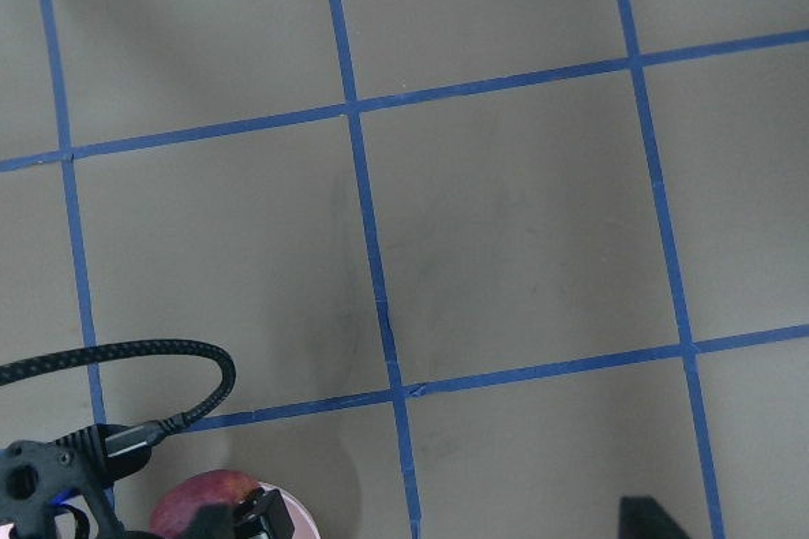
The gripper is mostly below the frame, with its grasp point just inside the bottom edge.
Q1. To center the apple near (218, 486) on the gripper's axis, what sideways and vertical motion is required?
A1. 11.0 cm to the left; 8.9 cm down

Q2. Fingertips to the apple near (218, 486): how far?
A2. 26.2 cm

